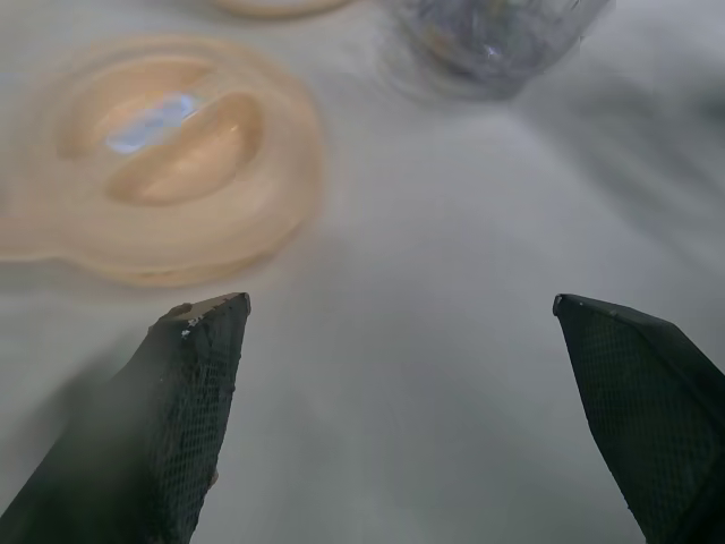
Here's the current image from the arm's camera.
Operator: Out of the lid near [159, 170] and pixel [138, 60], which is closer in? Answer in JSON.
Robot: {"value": "lid near [159, 170]"}
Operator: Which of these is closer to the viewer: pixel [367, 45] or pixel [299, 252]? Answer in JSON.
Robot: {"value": "pixel [299, 252]"}
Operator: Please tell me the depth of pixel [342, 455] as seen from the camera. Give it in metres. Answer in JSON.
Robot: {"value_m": 0.142}
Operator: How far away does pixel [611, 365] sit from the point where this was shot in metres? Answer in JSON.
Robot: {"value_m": 0.080}
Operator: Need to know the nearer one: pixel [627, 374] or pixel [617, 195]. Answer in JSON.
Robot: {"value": "pixel [627, 374]"}
